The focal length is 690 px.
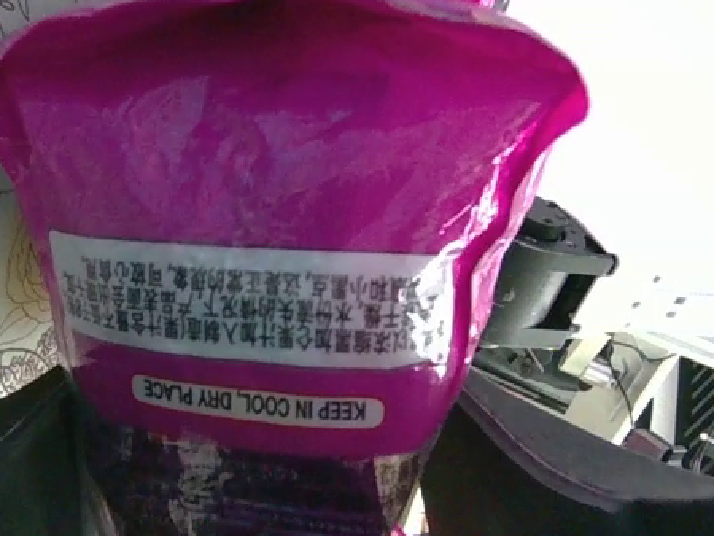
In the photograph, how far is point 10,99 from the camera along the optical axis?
81 mm

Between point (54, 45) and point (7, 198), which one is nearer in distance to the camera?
point (54, 45)

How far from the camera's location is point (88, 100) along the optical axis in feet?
0.261

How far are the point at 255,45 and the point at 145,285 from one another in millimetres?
32

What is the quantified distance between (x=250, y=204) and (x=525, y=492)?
0.045 meters

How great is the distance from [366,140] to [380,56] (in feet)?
0.034

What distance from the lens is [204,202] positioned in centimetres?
8.0

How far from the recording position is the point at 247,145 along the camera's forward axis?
79mm

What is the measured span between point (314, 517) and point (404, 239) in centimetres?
4.0

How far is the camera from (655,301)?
0.431 meters

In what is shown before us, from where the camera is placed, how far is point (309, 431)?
88 millimetres

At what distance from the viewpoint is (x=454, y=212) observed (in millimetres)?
84

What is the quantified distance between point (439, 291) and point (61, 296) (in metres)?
0.051

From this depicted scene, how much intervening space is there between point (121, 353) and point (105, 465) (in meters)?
0.020

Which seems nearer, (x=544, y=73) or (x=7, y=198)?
(x=544, y=73)

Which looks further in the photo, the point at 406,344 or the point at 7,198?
the point at 7,198

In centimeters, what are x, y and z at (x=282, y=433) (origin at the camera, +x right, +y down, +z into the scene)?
(-1.0, 2.1, 8.8)

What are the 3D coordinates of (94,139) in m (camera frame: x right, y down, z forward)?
(-0.032, -0.016, 0.080)

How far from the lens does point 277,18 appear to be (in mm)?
82

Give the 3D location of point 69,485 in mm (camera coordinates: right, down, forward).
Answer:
(-43, 33, 98)

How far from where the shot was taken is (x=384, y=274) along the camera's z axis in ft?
0.273
